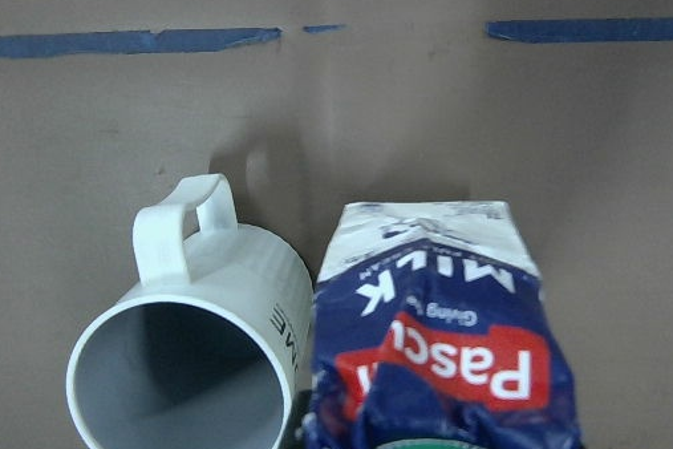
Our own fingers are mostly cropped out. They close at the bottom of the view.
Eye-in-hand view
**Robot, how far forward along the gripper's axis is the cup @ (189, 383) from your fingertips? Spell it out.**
thirteen centimetres

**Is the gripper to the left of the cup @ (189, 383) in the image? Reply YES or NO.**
NO

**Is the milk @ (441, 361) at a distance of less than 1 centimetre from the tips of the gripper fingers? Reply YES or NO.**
NO

